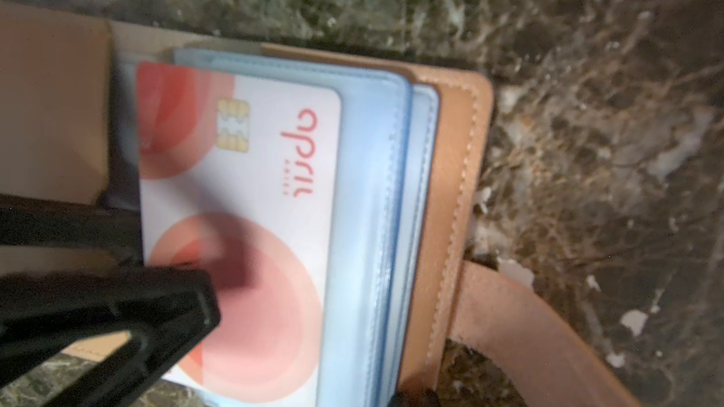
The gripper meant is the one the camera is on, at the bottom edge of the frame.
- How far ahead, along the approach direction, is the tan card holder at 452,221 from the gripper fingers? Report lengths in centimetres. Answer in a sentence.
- The fingertips would draw even with the tan card holder at 452,221 after a forward move of 0.9 centimetres.
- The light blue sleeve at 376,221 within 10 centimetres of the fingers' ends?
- yes
